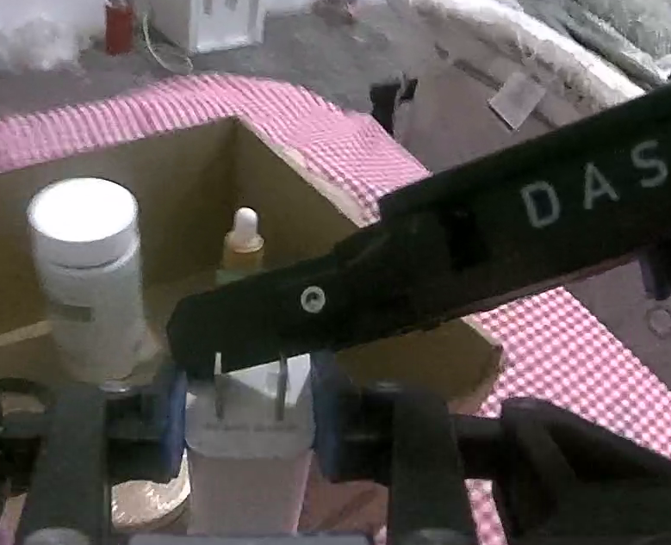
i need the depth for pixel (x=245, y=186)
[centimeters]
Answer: Its depth is about 38.3 centimeters.
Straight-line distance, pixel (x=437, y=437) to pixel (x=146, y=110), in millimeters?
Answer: About 510 millimeters apart.
